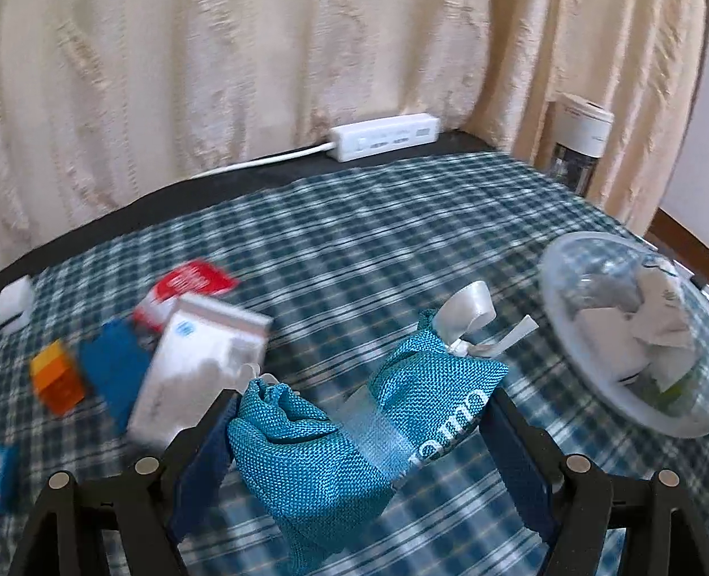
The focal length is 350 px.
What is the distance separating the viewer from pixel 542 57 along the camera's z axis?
1.473ft

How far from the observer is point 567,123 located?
0.516m

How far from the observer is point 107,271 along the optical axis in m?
0.293

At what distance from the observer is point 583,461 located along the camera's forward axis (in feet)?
0.218

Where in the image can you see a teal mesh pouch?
[363,426]

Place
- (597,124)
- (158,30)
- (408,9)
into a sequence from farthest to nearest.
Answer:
(597,124) → (408,9) → (158,30)

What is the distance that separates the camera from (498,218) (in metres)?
0.360

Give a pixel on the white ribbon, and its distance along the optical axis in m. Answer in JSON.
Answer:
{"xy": [468, 316], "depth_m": 0.110}

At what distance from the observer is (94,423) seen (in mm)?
179

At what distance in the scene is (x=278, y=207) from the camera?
369mm

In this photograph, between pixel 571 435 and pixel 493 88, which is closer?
pixel 571 435

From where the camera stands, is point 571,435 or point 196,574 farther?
point 571,435

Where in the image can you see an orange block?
[57,376]

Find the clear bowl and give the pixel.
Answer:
[701, 409]

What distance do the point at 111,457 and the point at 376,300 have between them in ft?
0.736

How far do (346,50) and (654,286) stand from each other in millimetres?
445

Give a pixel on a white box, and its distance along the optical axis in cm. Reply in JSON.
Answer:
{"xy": [200, 359], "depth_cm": 18.5}

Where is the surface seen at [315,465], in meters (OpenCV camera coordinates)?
(-0.011, 0.048, 0.086)

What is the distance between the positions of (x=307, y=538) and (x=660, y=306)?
28.7cm

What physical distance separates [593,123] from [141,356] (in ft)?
2.417

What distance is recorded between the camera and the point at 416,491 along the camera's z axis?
0.163 meters

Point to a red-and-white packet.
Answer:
(187, 286)

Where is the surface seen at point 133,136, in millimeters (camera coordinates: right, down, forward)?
(-264, -182, 327)
